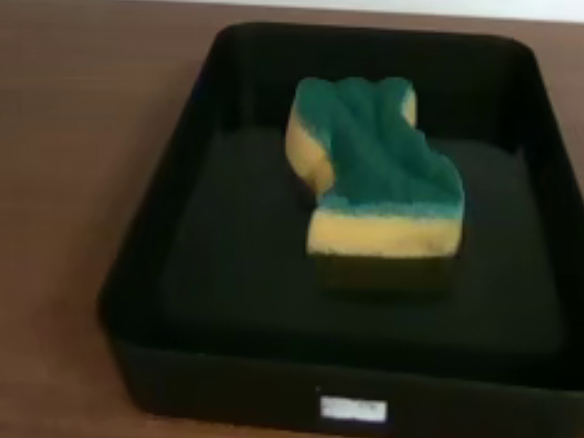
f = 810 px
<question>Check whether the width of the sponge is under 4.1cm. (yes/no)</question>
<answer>no</answer>
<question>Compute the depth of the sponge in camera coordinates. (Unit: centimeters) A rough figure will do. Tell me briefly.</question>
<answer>Seen from the camera, the sponge lies at a depth of 37cm.</answer>
